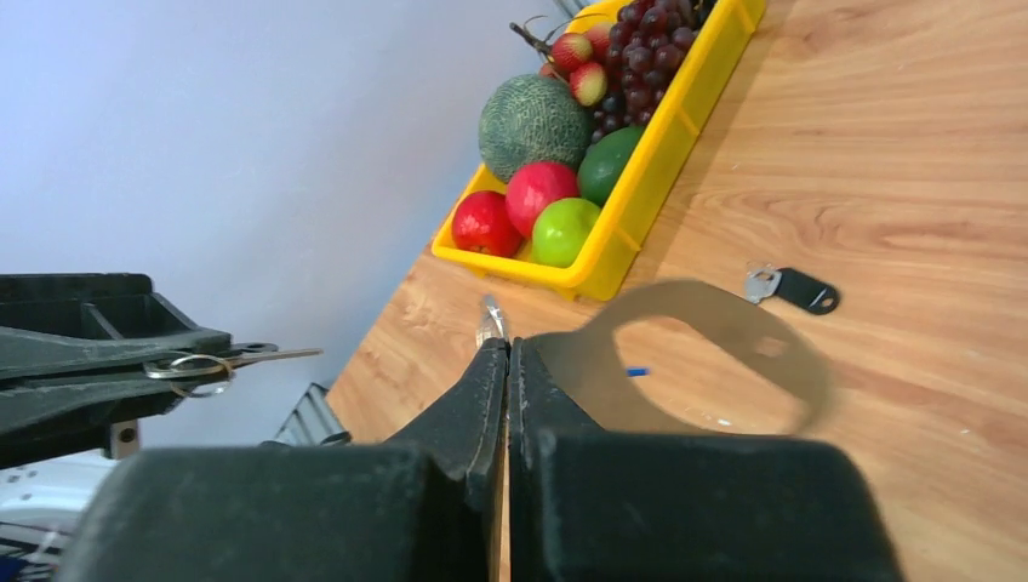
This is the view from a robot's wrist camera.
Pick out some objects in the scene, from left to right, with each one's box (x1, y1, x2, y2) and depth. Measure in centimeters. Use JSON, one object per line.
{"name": "yellow plastic basket", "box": [432, 0, 766, 301], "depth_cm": 44.2}
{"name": "red apple", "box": [451, 190, 522, 257], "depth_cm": 54.1}
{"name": "green melon", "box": [479, 74, 592, 183], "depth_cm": 50.2}
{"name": "red apple", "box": [506, 161, 579, 238], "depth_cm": 48.4}
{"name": "green apple", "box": [532, 198, 600, 268], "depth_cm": 42.8}
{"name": "green avocado", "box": [577, 126, 644, 206], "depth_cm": 44.9}
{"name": "black key fob", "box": [773, 268, 840, 315], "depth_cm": 32.2}

